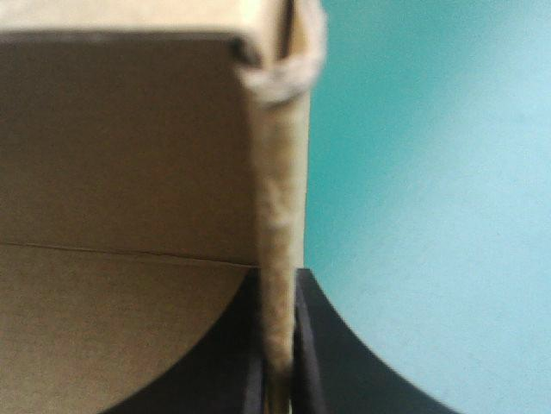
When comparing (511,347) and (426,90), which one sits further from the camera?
(426,90)

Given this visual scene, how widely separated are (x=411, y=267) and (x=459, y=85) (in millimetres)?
138

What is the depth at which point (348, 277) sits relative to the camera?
22.7cm

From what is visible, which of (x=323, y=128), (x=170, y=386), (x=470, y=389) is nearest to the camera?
(x=170, y=386)

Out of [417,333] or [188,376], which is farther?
[417,333]

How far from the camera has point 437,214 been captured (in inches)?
9.54

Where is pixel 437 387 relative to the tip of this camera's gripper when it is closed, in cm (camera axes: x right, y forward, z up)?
(7.4, 7.5, -6.0)

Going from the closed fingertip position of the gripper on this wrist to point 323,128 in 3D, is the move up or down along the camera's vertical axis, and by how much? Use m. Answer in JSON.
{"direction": "up", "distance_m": 0.071}

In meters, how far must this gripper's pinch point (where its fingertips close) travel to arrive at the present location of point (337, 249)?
0.118

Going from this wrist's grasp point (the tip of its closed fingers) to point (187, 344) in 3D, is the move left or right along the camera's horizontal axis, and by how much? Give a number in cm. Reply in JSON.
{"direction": "left", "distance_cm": 3.0}

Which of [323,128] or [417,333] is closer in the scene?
[417,333]

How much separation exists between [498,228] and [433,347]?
77 millimetres

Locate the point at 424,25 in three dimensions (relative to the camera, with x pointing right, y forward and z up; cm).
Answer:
(11.3, 32.4, 12.2)

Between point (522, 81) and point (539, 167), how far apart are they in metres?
0.070

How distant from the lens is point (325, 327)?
0.285ft

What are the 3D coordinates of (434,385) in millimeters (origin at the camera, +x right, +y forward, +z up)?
(74, 198, -91)

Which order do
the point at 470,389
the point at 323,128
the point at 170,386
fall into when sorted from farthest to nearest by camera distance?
the point at 323,128
the point at 470,389
the point at 170,386

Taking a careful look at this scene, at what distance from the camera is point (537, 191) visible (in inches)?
9.57

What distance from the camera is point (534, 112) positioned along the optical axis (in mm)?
273

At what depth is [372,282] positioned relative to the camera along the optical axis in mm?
225

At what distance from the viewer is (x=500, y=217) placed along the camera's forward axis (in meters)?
0.238

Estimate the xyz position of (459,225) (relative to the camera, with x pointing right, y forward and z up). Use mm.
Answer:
(102, 237, -21)

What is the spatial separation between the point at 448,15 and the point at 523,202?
165mm

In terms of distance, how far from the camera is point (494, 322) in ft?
0.687

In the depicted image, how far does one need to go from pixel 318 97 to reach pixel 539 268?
0.165 metres

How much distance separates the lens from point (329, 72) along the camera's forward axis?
308 mm

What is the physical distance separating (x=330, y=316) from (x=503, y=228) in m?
0.182
